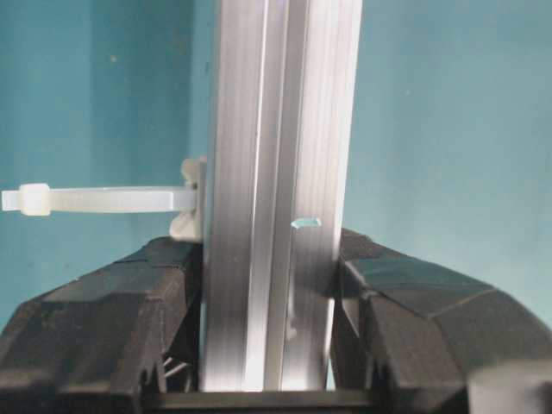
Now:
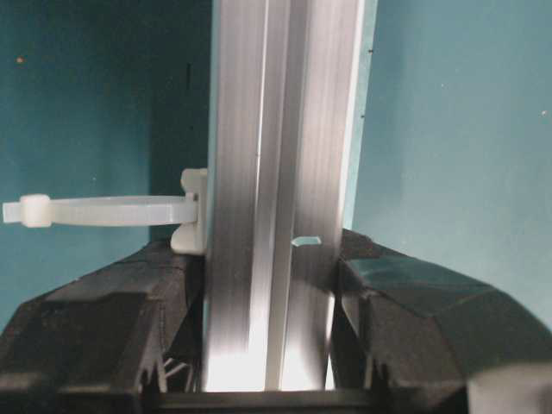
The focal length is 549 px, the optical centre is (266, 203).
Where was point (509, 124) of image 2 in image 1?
[396, 108]
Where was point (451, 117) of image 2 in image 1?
[364, 104]
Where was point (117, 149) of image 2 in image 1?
[181, 117]
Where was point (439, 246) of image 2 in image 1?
[360, 177]
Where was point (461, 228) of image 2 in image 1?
[372, 167]
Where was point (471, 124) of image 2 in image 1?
[375, 108]
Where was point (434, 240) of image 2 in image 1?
[357, 173]
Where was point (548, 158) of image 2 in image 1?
[419, 127]
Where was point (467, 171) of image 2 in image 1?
[374, 134]
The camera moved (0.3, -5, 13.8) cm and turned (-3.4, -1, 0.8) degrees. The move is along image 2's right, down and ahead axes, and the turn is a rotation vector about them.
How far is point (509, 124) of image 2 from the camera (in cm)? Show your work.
In image 1: (396, 108)
Lens distortion: small
Corrected for the turn = (396, 108) rotated by (3.4, 1, -0.8) degrees = (406, 72)
Disparity in x = 406 − 509 = -103 px
Pixels from centre = 406 − 266 = 140 px
Depth = (focal length × move right − pixels from centre × move ahead) ÷ disparity = (549 × 0.3 − 140 × 13.8) ÷ (-103) = (164.7 − 1932) ÷ (-103) = -1767.3 ÷ (-103) = 17.2 cm
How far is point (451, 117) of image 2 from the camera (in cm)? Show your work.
In image 1: (364, 104)
Lens distortion: small
Corrected for the turn = (364, 104) rotated by (3.4, 1, -0.8) degrees = (374, 68)
Disparity in x = 374 − 451 = -77 px
Pixels from centre = 374 − 266 = 108 px
Depth = (focal length × move right − pixels from centre × move ahead) ÷ disparity = (549 × 0.3 − 108 × 13.8) ÷ (-77) = (164.7 − 1490.4) ÷ (-77) = -1325.7 ÷ (-77) = 17.2 cm
